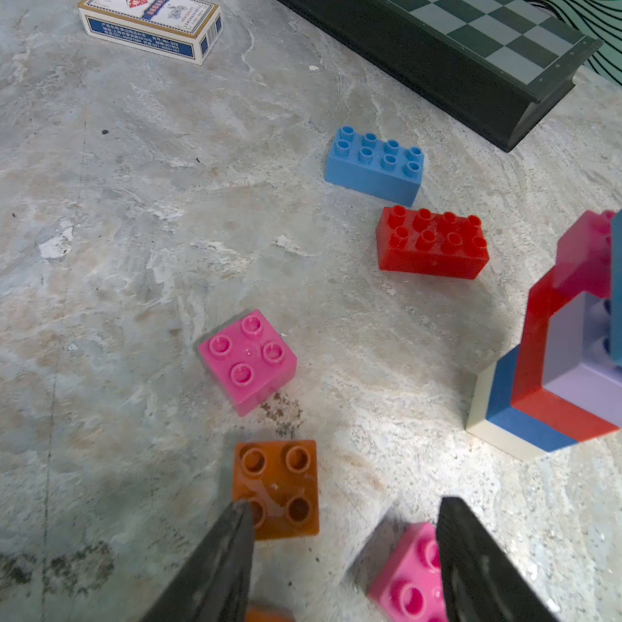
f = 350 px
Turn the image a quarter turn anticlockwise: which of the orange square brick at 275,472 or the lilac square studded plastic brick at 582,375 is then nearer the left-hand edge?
the lilac square studded plastic brick
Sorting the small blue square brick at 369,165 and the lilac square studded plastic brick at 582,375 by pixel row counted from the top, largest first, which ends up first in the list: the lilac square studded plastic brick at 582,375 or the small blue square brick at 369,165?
the lilac square studded plastic brick
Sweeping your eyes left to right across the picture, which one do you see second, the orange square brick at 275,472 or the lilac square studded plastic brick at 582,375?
the lilac square studded plastic brick
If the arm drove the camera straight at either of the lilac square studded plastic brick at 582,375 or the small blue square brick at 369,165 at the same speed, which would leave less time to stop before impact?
the lilac square studded plastic brick
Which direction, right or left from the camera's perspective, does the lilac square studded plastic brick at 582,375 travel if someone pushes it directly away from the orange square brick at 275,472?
right
